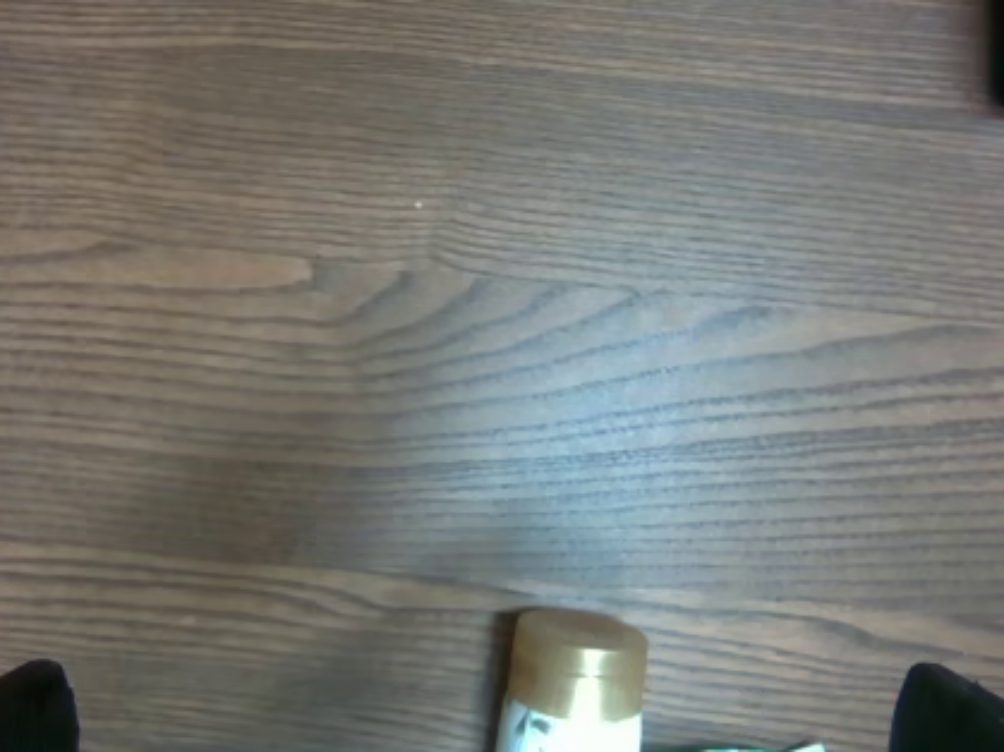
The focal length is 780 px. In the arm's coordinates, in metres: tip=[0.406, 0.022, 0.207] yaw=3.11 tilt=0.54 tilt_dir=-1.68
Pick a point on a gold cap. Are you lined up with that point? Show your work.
Gold cap: at (578, 655)
Going straight down, the gripper lands at: (446, 564)
Error right in the picture ≈ 0.044 m
Error up in the picture ≈ -0.026 m
Picture right, in the arm's axes = (cos(yaw), sin(yaw)) = (cos(3.11), sin(3.11)) = (-1.000, 0.032)
Picture up, in the arm's axes = (-sin(yaw), cos(yaw)) = (-0.032, -1.000)
Move = error right × picture right + error up × picture up = 0.044 × (-1.000, 0.032) + (-0.026) × (-0.032, -1.000) = (-0.043, 0.027) m
Goal = tip + move = (0.406, 0.022) + (-0.043, 0.027) = (0.363, 0.049) m
Length of the move = √((-0.043)² + 0.027²) = 0.051 m
Lined up (within 0.02 m)? 0.051 ≥ 0.02, so no
